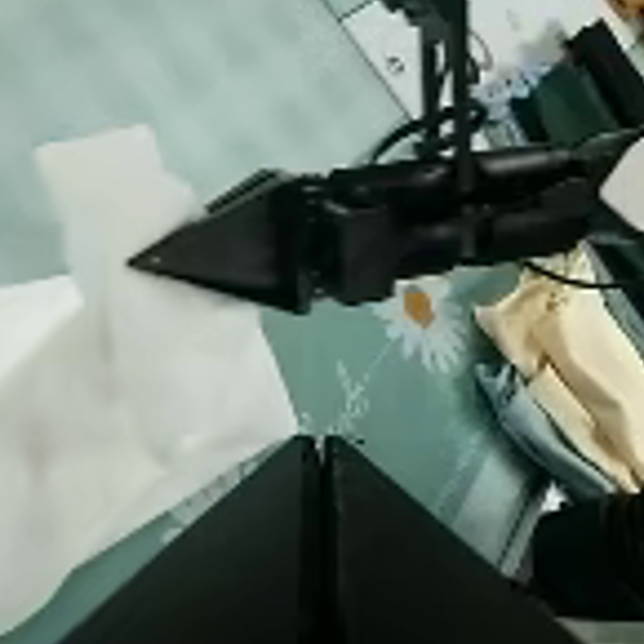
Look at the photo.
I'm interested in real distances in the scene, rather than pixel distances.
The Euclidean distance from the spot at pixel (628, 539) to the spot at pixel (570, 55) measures 30.3 in.
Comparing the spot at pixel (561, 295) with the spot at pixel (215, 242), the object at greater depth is the spot at pixel (561, 295).
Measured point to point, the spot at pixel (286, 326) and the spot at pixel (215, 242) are 8.7 in apart.
